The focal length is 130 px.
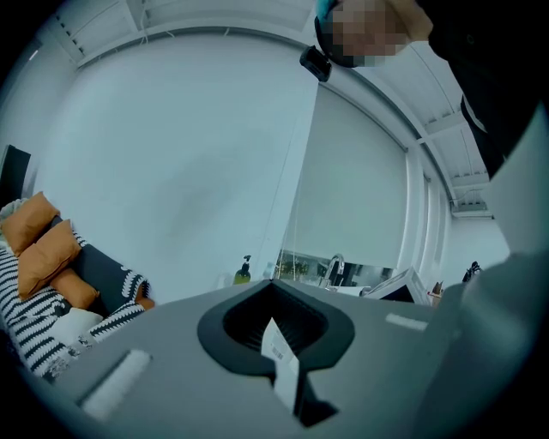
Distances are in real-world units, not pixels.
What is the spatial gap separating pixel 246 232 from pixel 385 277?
2018 mm

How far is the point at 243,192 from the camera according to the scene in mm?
575

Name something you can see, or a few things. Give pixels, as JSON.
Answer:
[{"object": "slip", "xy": [279, 351]}]

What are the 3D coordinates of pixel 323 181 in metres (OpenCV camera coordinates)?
(0.374, -0.252, 0.857)

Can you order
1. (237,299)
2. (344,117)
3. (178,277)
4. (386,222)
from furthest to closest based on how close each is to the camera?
(386,222) > (344,117) > (178,277) > (237,299)

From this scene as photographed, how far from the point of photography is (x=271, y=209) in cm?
60.3

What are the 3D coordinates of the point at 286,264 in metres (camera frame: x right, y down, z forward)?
(0.104, 0.310, 0.806)

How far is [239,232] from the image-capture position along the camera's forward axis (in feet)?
1.867

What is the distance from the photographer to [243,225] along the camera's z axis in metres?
0.573

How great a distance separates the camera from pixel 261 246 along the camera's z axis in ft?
1.934

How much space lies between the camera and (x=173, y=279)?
49.6 centimetres

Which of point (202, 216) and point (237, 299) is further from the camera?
point (202, 216)

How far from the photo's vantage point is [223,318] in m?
0.049

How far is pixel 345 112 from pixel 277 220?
4.172 feet

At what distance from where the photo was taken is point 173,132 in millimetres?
497

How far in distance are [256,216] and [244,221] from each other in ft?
0.194

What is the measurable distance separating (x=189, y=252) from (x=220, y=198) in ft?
0.934

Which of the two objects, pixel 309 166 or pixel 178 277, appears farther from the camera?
pixel 309 166
